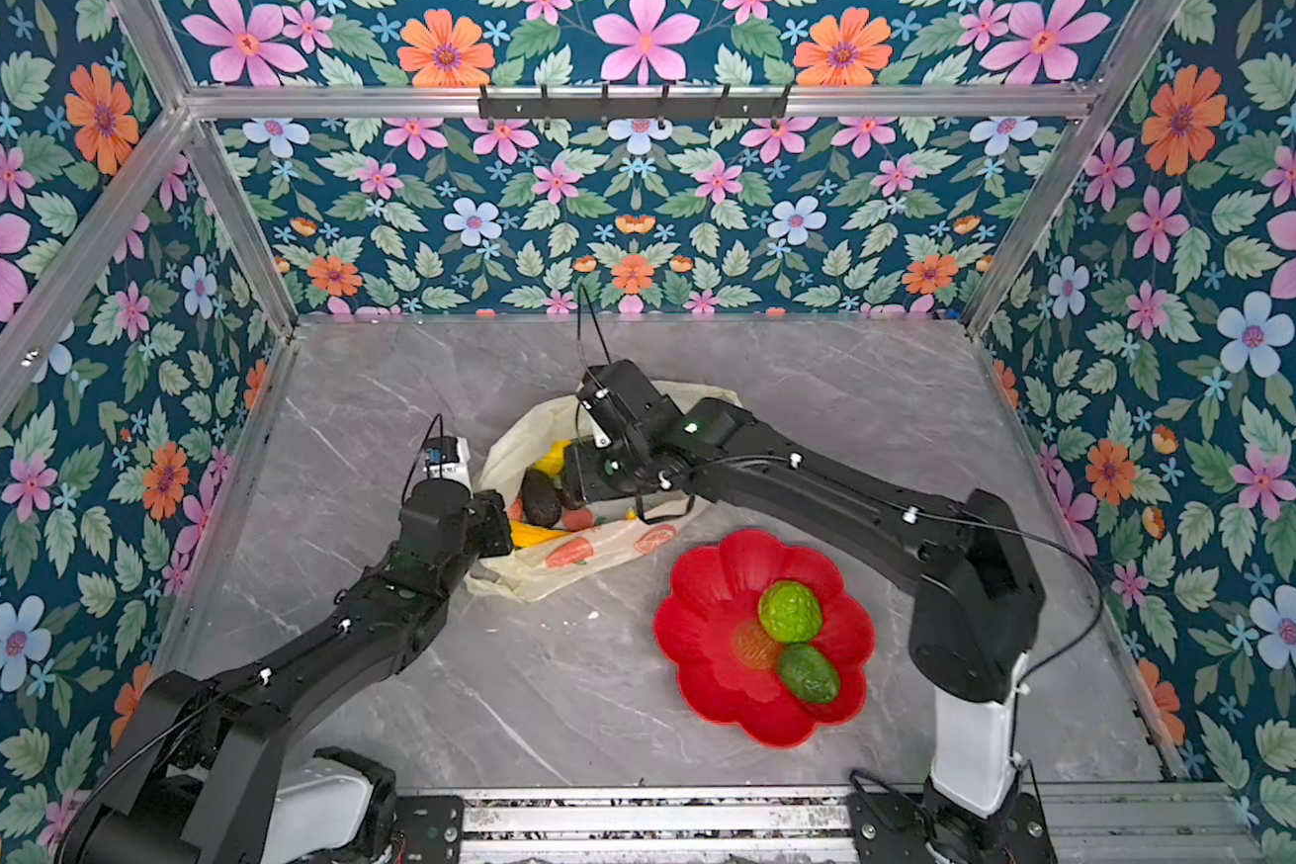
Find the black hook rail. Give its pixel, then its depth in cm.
(606, 107), 93.9 cm
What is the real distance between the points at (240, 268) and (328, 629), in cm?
76.8
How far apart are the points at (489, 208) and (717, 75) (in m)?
0.380
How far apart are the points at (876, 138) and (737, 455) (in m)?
0.649
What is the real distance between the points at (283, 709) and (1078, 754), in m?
0.842
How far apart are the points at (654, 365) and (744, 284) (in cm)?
21.5
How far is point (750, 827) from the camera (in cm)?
76.6
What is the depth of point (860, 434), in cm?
108.9
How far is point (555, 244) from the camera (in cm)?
115.9
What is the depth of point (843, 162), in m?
1.047
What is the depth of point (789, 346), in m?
1.207
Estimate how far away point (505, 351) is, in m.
1.191
